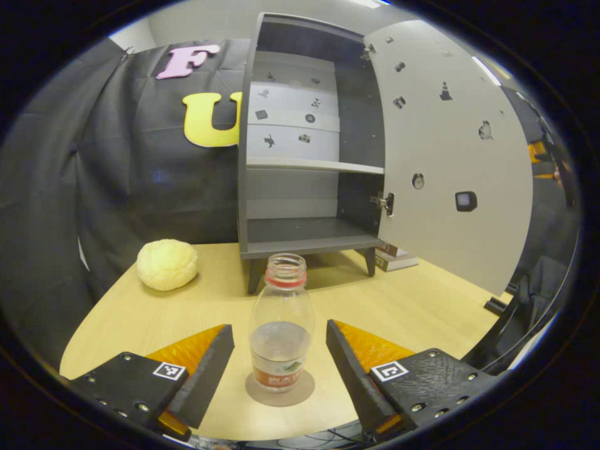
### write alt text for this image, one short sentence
Robot gripper in front of a clear bottle on a wooden table with an open cabinet behind.

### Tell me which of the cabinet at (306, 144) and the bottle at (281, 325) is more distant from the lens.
the cabinet

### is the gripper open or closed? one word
Open

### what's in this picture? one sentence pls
A wrist camera view of a gripper facing a clear plastic bottle on a light wood table, with a grey cabinet standing open behind it and a pale yellow rounded object to the left.

